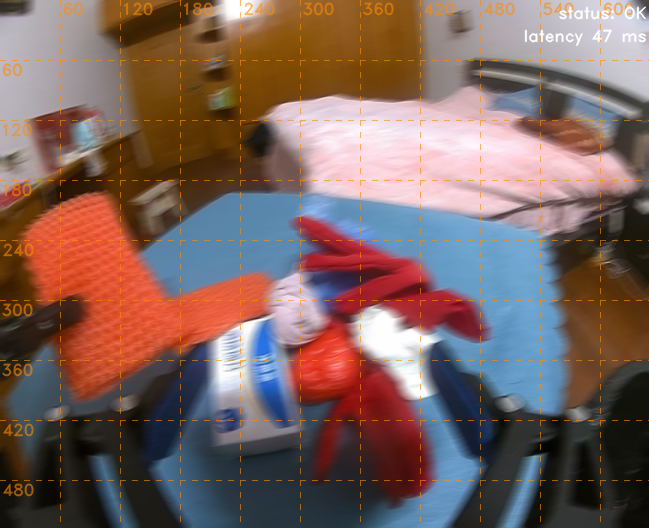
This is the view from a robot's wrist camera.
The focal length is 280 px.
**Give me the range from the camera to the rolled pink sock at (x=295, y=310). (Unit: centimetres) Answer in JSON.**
{"estimate_cm": 19.1}

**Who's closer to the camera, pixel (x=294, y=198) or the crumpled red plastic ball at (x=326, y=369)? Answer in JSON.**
{"estimate": "crumpled red plastic ball at (x=326, y=369)"}

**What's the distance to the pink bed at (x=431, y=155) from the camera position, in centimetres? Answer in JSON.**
{"estimate_cm": 59.8}

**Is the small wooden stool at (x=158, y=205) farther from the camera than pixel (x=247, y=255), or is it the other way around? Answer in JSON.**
{"estimate": "small wooden stool at (x=158, y=205)"}

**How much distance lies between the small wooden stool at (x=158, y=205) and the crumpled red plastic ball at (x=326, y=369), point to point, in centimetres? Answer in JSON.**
{"estimate_cm": 184.3}

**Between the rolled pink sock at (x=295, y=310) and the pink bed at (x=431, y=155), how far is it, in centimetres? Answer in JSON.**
{"estimate_cm": 57.3}

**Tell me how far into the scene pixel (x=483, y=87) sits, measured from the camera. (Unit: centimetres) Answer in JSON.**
{"estimate_cm": 189.6}

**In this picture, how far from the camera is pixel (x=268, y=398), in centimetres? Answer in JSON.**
{"estimate_cm": 16.2}

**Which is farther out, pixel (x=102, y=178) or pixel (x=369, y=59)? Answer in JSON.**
{"estimate": "pixel (x=369, y=59)"}

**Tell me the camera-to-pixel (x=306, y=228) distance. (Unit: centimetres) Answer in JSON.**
{"estimate_cm": 20.9}

